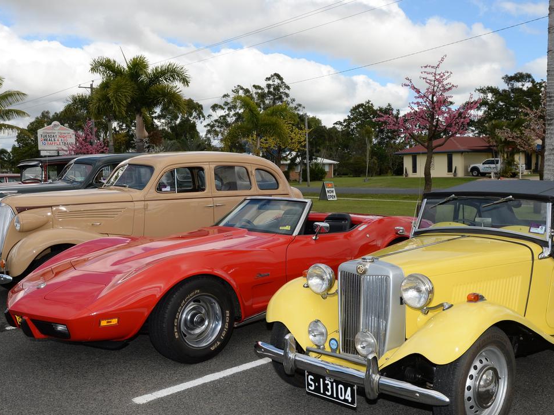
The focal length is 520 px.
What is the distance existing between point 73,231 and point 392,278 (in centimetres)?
505

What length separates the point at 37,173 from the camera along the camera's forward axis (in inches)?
582

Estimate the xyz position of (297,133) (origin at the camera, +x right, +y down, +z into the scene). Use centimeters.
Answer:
(193, -694, 4881)

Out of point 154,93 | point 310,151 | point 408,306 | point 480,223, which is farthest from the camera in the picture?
point 310,151

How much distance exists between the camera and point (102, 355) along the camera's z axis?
513 centimetres

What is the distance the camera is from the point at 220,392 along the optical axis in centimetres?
413

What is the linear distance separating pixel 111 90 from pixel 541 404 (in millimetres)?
18940

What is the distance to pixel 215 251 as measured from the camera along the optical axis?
4.99m

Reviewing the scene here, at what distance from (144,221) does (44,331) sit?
11.4ft

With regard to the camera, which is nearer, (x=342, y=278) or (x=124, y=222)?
(x=342, y=278)

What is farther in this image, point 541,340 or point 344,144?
point 344,144

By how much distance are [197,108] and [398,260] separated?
171ft

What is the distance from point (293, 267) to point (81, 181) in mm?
6437

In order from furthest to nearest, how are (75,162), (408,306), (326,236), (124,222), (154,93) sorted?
(154,93) → (75,162) → (124,222) → (326,236) → (408,306)

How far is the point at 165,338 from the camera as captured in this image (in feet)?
14.7

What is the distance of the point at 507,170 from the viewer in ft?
131

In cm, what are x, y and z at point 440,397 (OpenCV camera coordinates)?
(95, 111, 299)

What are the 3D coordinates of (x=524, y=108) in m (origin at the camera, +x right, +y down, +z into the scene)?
(21.94, -8.78, 45.49)

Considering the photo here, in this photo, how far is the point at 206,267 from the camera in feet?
15.6

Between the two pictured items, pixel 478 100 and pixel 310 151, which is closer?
pixel 478 100

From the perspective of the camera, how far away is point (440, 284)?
359 cm

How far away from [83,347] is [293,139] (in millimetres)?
43955

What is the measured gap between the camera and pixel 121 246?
552 cm
